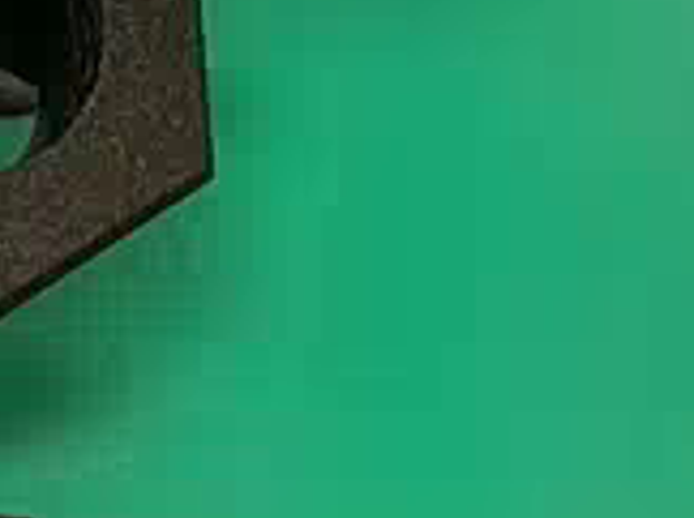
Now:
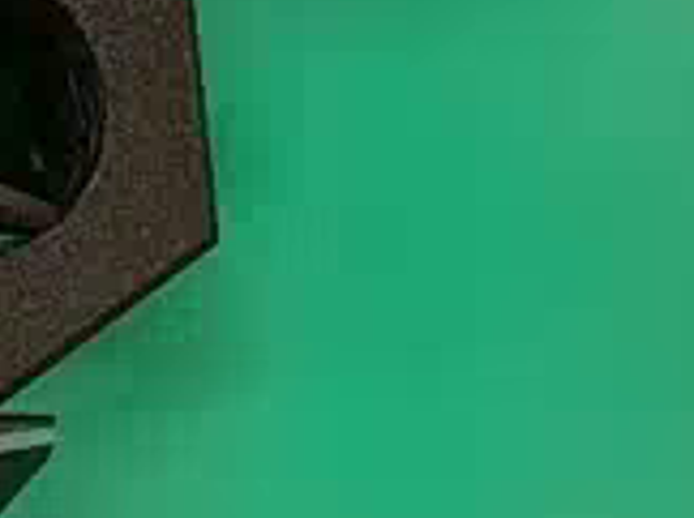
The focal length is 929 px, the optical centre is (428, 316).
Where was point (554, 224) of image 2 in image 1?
[559, 213]
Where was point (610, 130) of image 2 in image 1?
[614, 118]
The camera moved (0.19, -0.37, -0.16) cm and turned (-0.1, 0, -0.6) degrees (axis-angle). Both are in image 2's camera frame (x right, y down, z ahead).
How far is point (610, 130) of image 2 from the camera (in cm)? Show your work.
In image 1: (614, 118)
Lens distortion: small
Without the rotation = (614, 118) rotated by (0.1, 0, 0.6) degrees = (616, 118)
Shift in y = 118 - 130 = -12 px
Pixels from centre = 118 - 316 = -198 px
Depth = (focal length * move down - pixels from centre * move ahead) / shift = (929 * (-0.37) - (-198) * (-0.16)) / (-12) = (-343.73 - 31.68) / (-12) = -375.41 / (-12) = 31.3 cm
